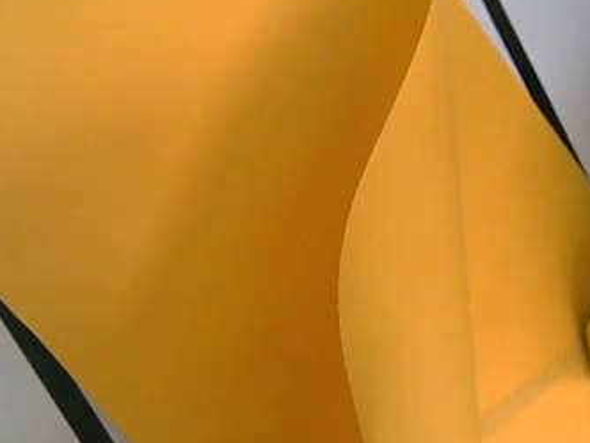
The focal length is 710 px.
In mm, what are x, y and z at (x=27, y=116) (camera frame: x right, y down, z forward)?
(-39, -16, 109)

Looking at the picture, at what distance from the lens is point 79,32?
11.2 cm

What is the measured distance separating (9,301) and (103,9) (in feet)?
0.153

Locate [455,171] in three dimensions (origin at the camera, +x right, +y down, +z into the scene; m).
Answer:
(0.030, -0.009, 0.128)

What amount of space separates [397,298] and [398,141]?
29 mm

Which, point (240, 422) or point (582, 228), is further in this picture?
point (582, 228)

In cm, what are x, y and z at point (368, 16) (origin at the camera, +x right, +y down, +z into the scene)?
(1.3, -3.6, 12.6)

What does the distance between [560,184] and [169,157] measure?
0.245ft

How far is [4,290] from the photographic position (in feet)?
0.348

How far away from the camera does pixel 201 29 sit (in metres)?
0.118

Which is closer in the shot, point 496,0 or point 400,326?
point 400,326

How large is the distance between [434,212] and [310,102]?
2.9 centimetres

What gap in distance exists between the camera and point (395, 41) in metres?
0.127

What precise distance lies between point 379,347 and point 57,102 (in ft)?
0.204

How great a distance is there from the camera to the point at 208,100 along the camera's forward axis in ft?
0.384

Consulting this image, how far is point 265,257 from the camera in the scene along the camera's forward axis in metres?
0.117

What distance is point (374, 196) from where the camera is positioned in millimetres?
121

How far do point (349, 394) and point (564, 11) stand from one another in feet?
0.286

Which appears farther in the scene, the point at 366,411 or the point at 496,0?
the point at 496,0

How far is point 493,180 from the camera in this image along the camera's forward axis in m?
0.130

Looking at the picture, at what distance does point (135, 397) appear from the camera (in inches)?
4.31
